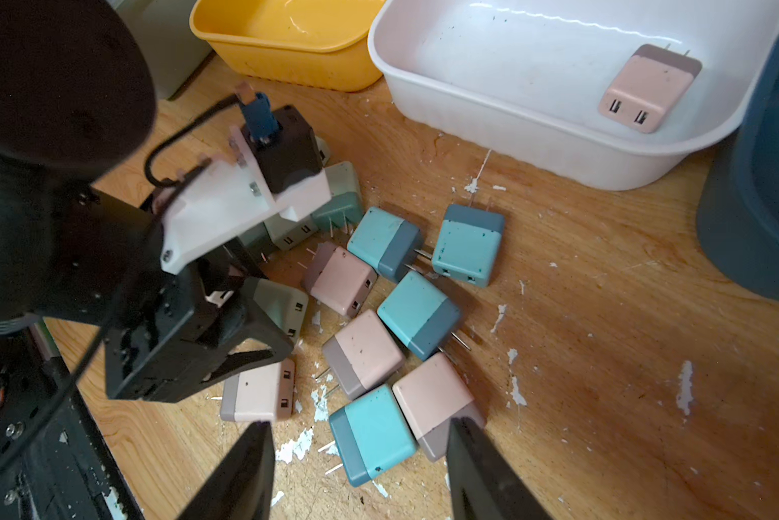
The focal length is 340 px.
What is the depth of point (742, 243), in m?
0.173
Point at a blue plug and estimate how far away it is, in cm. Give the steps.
Location: (370, 436)
Edge pixels: (339, 450), (404, 419)
Size in pixels = sqrt((404 - 339)^2 + (450 - 419)^2) = 72 px
Real size: about 4.5 cm
Distance = focal length * real size / size in pixels = 340 * 4.5 / 72 = 21.2 cm
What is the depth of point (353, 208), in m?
0.278
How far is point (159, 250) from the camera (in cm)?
16.2
